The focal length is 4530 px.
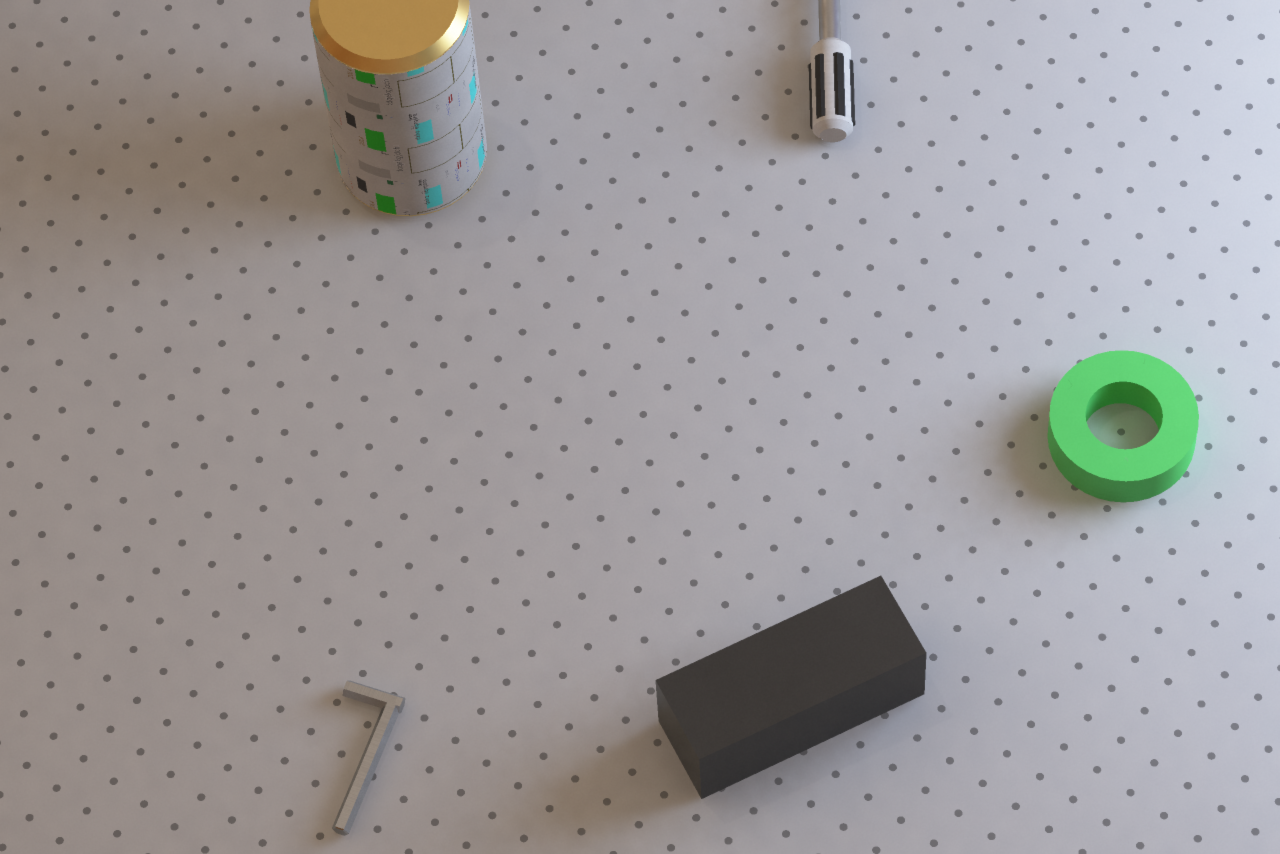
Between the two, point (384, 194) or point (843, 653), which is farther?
point (384, 194)

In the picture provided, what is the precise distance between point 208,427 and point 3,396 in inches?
3.53

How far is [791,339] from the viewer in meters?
1.92

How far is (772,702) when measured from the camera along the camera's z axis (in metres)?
1.80

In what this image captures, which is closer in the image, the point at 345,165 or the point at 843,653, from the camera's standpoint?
the point at 843,653

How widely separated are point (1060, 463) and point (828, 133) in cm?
18.6

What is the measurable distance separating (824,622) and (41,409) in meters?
0.35

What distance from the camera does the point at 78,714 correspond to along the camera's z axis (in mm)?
1849

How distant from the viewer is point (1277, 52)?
1.98 metres

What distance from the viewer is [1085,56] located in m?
1.98

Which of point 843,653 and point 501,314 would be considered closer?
point 843,653

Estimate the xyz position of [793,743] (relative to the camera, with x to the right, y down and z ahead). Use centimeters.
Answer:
(6.2, 12.7, 181.9)

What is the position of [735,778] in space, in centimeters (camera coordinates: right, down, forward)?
(3.8, 14.1, 182.0)

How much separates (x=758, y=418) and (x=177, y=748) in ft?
0.92

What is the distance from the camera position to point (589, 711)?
6.043ft

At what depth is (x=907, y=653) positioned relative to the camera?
180.6cm

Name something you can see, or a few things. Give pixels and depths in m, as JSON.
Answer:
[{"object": "block", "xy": [791, 686], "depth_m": 1.801}]

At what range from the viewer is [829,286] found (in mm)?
1932
